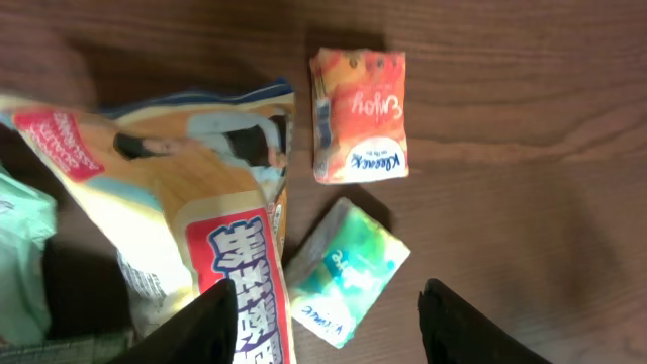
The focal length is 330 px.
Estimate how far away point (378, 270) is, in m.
0.187
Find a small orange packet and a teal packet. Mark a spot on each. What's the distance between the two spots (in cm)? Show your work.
Small orange packet: pixel (358, 76), depth ~ 17.1 cm
Teal packet: pixel (347, 262), depth ~ 18.1 cm
Difference across the image ~ 10.0 cm
Depth difference = 18.1 - 17.1 = 1.0 cm
Straight-line distance = sqrt(difference across the image**2 + depth difference**2) = sqrt(10.0**2 + 1.0**2) = 10.0 cm
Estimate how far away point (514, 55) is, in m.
0.242
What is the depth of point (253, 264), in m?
0.124
